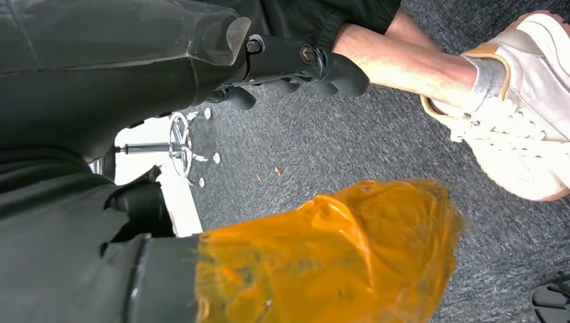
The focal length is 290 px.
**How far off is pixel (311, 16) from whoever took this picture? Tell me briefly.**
Around 35.3 cm.

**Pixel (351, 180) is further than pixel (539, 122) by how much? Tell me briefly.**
34.6 cm.

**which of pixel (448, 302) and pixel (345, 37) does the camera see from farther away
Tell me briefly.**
Pixel (448, 302) is deeper.

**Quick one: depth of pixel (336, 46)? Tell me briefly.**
Pixel (336, 46) sits about 35.8 cm away.

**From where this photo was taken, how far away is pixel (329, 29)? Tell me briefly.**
Somewhere near 35.0 cm.

